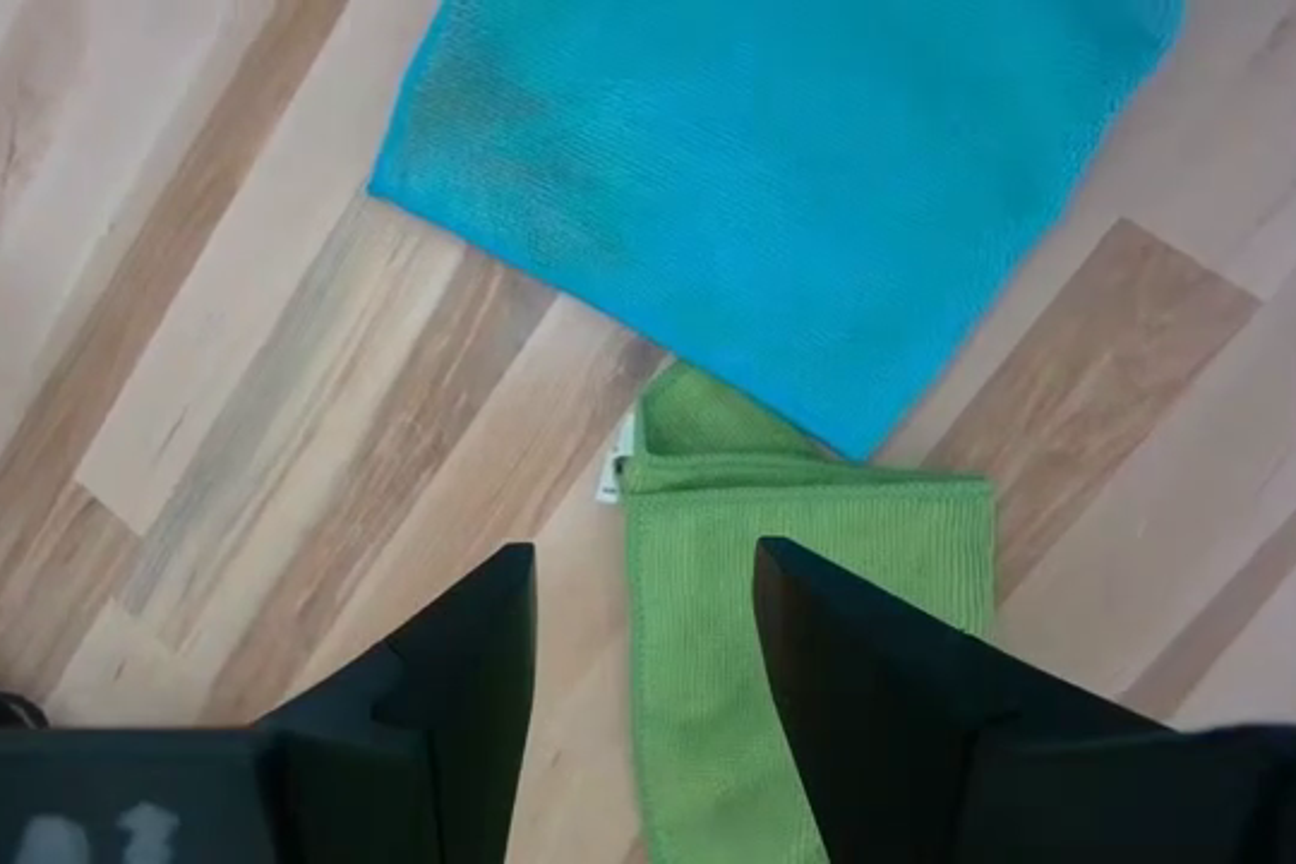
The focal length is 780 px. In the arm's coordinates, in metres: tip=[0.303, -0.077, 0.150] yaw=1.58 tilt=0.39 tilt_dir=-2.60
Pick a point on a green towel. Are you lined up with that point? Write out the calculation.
Green towel: pixel (730, 481)
Spot straight below the gripper: (693, 494)
Offset right in the image ≈ 0.011 m
Offset up in the image ≈ 0.004 m
Image right, in the arm's axes = (cos(yaw), sin(yaw)) = (cos(1.58), sin(1.58)) = (-0.009, 1.000)
Image up, in the arm's axes = (-sin(yaw), cos(yaw)) = (-1.000, -0.009)
Move = offset right * image right + offset up * image up = 0.011 * (-0.009, 1.000) + 0.004 * (-1.000, -0.009) = (-0.004, 0.011) m
Goal = tip + move = (0.303, -0.077) + (-0.004, 0.011) = (0.299, -0.066) m
Length of the move = sqrt((-0.004)^2 + 0.011^2) = 0.012 m
Lined up (within 0.02 m)? 0.012 < 0.02, so yes
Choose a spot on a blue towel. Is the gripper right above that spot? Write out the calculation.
Blue towel: pixel (771, 169)
Spot straight below the gripper: (693, 494)
Offset right in the image ≈ 0.024 m
Offset up in the image ≈ 0.105 m
Image right, in the arm's axes = (cos(yaw), sin(yaw)) = (cos(1.58), sin(1.58)) = (-0.009, 1.000)
Image up, in the arm's axes = (-sin(yaw), cos(yaw)) = (-1.000, -0.009)
Move = offset right * image right + offset up * image up = 0.024 * (-0.009, 1.000) + 0.105 * (-1.000, -0.009) = (-0.105, 0.023) m
Goal = tip + move = (0.303, -0.077) + (-0.105, 0.023) = (0.198, -0.054) m
Length of the move = sqrt((-0.105)^2 + 0.023^2) = 0.107 m
Lined up (within 0.02 m)? 0.107 >= 0.02, so no
